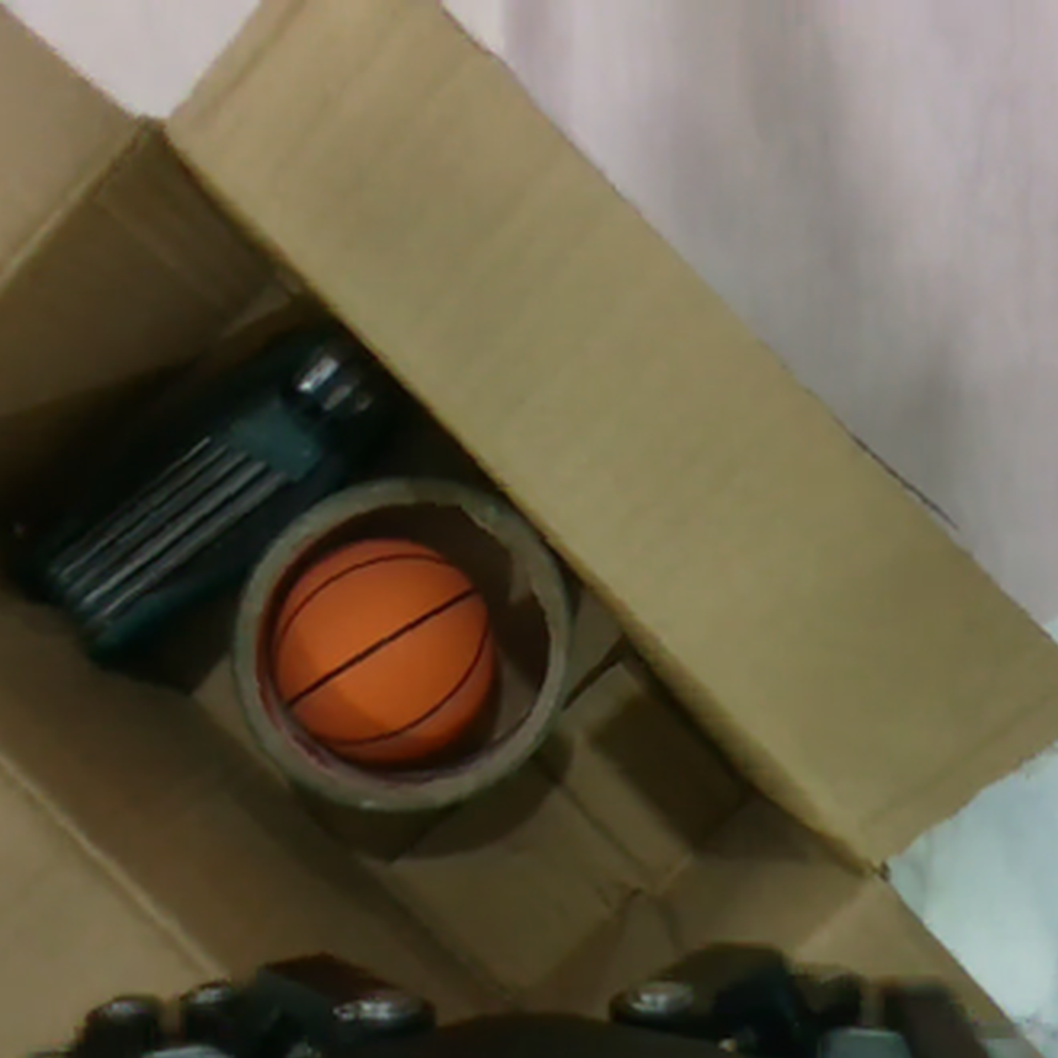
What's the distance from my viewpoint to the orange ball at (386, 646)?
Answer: 36.4cm
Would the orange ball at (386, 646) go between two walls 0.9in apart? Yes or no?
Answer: no
